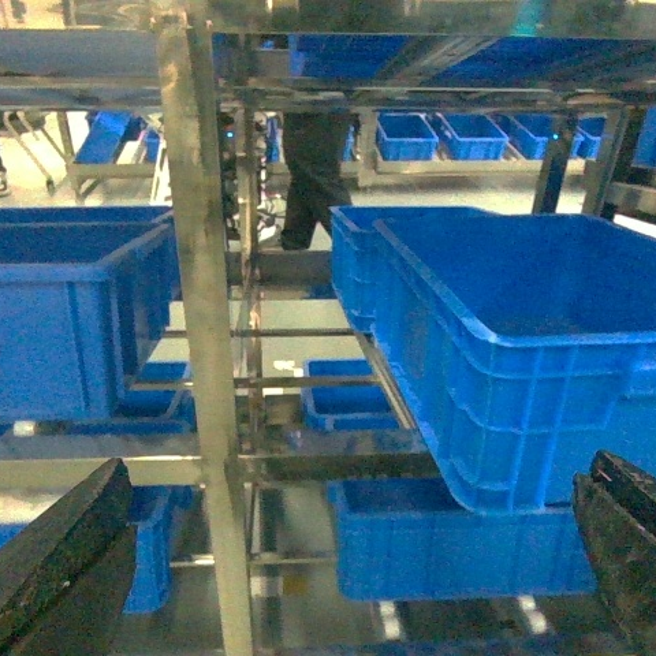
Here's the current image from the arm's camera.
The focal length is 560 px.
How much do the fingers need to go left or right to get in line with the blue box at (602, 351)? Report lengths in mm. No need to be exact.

197 mm to the right.

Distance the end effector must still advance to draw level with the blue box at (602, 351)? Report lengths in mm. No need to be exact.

254 mm.

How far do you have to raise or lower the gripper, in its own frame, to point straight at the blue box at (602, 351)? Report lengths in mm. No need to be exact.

133 mm down.

